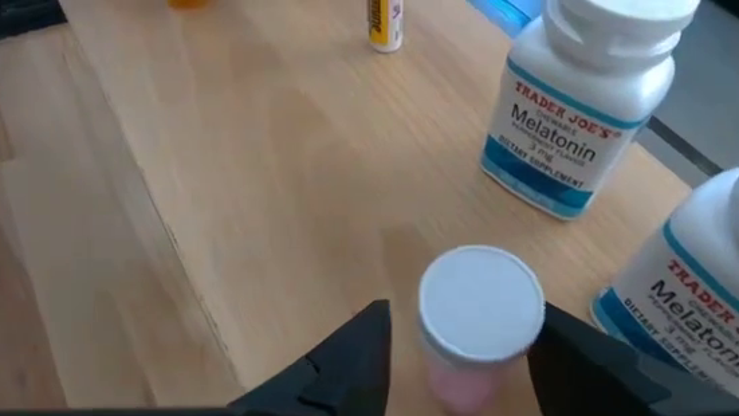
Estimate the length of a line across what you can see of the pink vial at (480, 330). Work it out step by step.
Physical span ≈ 2.4 cm
Opposite edges: (421, 330), (539, 330)
Span in the image = 539 - 421 = 118 px
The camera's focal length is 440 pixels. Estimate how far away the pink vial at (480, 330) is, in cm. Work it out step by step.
Distance from the camera = focal length · physical span / span in the image = 440 · 2.4 / 118 = 8.9 cm
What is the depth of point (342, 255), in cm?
16.4
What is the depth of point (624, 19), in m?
0.11
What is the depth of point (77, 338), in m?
0.29
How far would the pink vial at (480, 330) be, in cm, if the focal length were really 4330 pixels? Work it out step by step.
Distance from the camera = focal length · physical span / span in the image = 4330 · 2.4 / 118 = 88.1 cm
